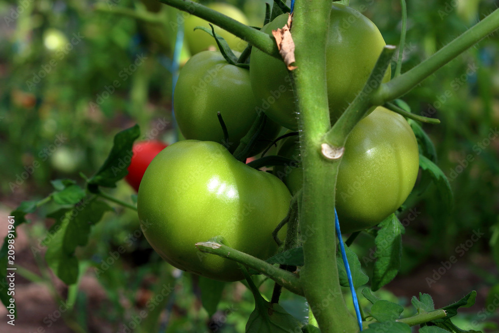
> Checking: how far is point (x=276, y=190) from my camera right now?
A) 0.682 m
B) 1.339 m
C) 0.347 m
C
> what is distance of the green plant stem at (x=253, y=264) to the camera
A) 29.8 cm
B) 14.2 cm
A
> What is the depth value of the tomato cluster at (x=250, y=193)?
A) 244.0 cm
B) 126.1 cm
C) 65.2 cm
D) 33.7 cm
D
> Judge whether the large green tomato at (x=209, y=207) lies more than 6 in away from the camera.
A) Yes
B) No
A
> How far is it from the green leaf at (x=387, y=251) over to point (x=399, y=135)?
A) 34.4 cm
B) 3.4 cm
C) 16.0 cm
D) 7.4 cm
D
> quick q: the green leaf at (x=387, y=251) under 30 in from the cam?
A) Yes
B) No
A
